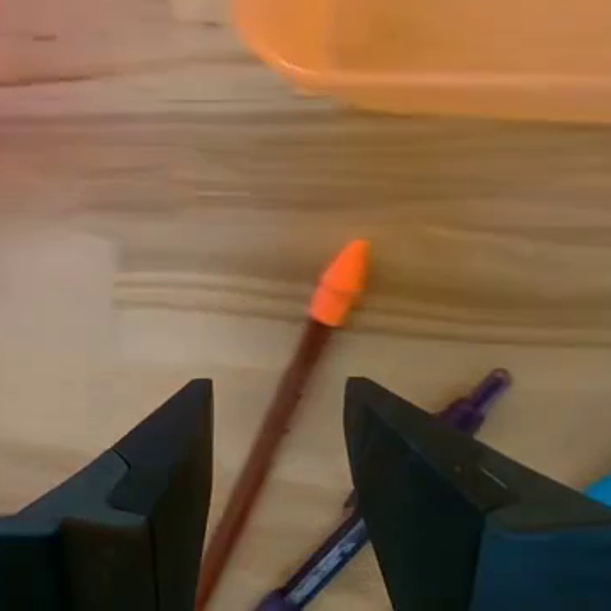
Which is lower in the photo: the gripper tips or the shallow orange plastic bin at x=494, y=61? the gripper tips
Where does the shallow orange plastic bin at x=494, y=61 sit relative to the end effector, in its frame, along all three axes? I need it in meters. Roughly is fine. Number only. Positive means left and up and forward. [-0.06, +0.07, +0.06]
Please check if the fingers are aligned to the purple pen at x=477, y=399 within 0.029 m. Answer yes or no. no
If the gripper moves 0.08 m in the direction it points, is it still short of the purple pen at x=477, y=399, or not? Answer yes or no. no
